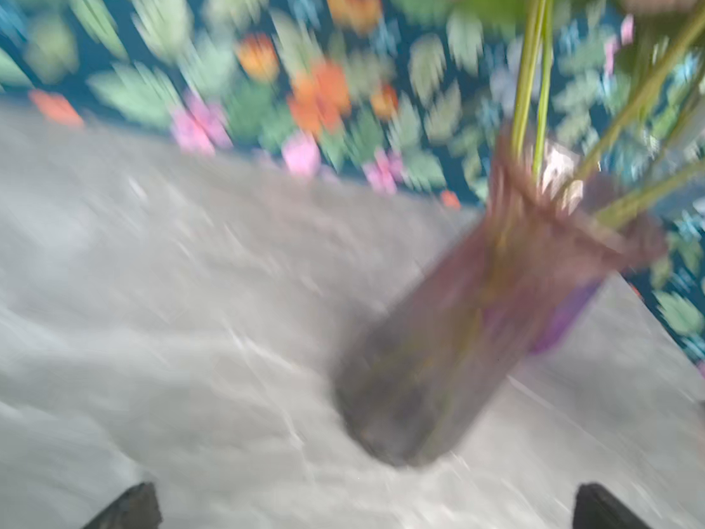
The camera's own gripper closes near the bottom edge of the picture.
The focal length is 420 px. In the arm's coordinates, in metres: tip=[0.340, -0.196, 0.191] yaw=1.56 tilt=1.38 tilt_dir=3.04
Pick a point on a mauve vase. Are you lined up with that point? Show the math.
Mauve vase: at (475, 319)
Spot straight below the gripper: below the picture
Error right in the picture ≈ 0.094 m
Error up in the picture ≈ 0.135 m
Picture right, in the arm's axes = (cos(yaw), sin(yaw)) = (cos(1.56), sin(1.56)) = (0.011, 1.000)
Picture up, in the arm's axes = (-sin(yaw), cos(yaw)) = (-1.000, 0.011)
Move = error right × picture right + error up × picture up = 0.094 × (0.011, 1.000) + 0.135 × (-1.000, 0.011) = (-0.134, 0.095) m
Goal = tip + move = (0.340, -0.196) + (-0.134, 0.095) = (0.206, -0.101) m
Length of the move = √((-0.134)² + 0.095²) = 0.164 m
Lined up (within 0.02 m)? 0.164 ≥ 0.02, so no
